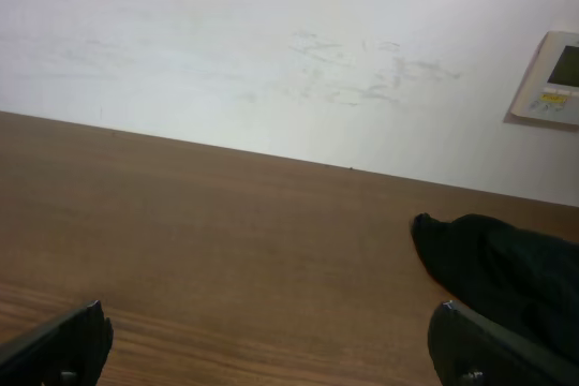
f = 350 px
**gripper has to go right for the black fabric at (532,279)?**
yep

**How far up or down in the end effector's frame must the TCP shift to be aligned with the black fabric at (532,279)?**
174 millimeters down

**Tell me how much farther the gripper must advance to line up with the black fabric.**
236 millimeters

